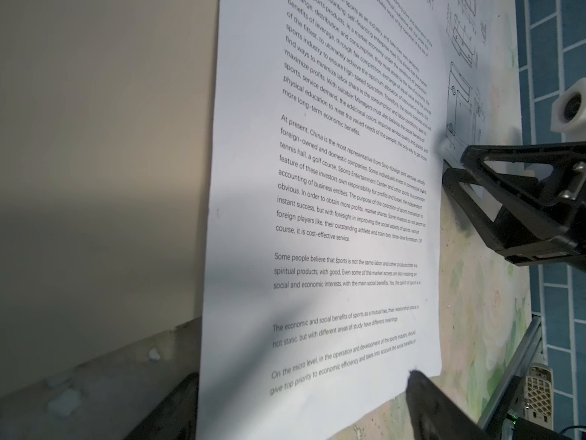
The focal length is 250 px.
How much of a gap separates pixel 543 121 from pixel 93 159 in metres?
0.699

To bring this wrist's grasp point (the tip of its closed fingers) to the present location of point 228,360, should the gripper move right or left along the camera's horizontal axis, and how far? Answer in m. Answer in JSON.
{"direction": "left", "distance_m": 0.030}

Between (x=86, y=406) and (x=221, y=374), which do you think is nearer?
(x=86, y=406)

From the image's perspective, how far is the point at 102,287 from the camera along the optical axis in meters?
0.079

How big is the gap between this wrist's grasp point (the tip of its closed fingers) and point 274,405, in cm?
3.2

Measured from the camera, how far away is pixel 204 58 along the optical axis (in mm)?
103

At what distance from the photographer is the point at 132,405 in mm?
81

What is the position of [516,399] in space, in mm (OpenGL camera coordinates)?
(323, -240, -320)

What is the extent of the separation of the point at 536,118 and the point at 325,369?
644 mm

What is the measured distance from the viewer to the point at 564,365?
0.462 metres

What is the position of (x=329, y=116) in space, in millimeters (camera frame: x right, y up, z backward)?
(21, 53, -140)

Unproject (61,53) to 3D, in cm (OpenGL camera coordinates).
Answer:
(-6.7, 4.5, -7.8)

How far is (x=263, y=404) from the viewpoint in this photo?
106mm

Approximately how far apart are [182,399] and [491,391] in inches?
16.22

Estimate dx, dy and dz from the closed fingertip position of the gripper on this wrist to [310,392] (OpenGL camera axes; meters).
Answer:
(0.006, -0.027, -0.032)

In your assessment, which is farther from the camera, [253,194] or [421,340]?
[421,340]

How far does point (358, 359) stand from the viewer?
14.5cm

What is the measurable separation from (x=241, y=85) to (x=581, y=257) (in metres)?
0.222

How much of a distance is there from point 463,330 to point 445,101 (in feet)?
0.734

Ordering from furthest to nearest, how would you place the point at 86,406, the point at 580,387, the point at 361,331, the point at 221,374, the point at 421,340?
the point at 580,387 → the point at 421,340 → the point at 361,331 → the point at 221,374 → the point at 86,406

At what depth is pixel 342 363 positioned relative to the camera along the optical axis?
0.448ft

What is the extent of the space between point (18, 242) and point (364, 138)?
0.521 feet

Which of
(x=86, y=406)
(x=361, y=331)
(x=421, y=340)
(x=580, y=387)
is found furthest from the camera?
(x=580, y=387)

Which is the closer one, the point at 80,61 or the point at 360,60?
the point at 80,61

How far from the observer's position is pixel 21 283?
69 millimetres

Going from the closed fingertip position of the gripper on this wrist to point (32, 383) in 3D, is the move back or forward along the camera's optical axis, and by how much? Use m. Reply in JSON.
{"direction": "back", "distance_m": 0.022}

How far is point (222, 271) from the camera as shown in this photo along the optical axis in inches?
3.96
